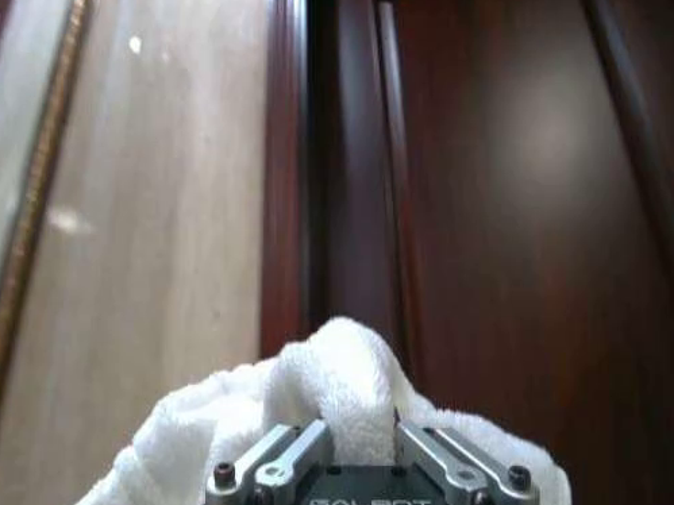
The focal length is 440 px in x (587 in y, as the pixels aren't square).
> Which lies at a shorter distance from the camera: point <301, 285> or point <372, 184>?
point <301, 285>
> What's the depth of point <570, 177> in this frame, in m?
approximately 0.715 m
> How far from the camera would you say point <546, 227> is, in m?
approximately 0.696 m
